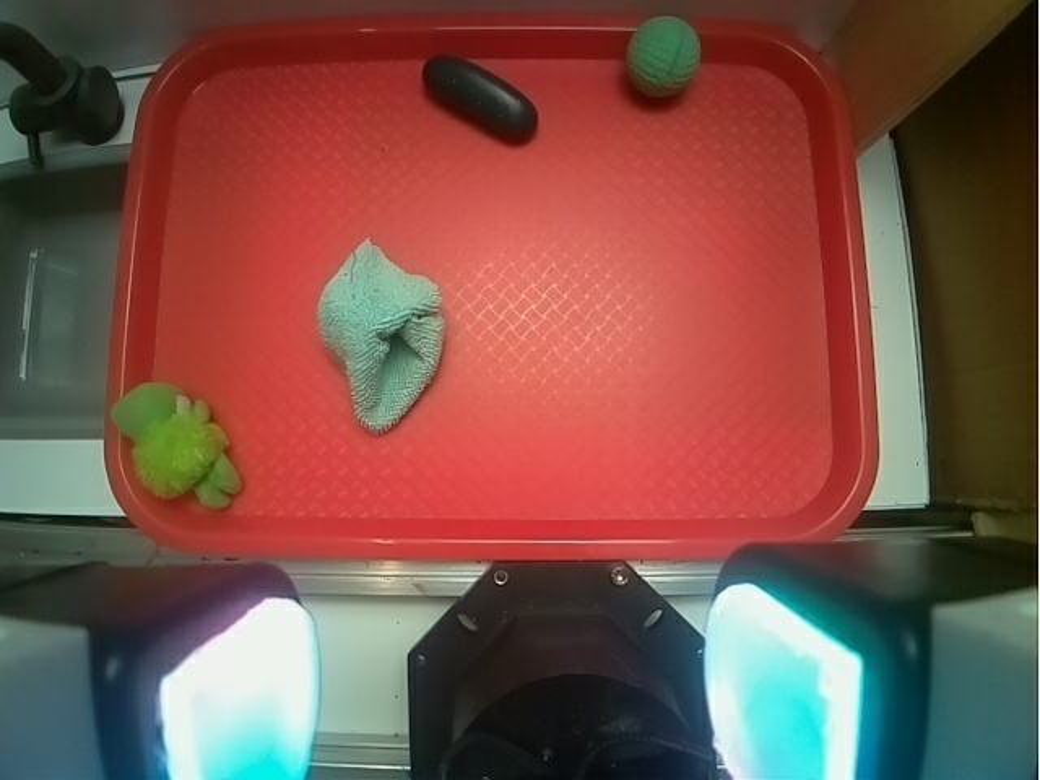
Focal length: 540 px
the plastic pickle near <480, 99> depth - 29.1 cm
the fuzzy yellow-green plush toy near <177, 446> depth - 26.5 cm
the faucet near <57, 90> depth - 28.2 cm
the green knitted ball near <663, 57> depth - 27.1 cm
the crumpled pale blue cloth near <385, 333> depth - 25.2 cm
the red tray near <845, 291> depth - 28.0 cm
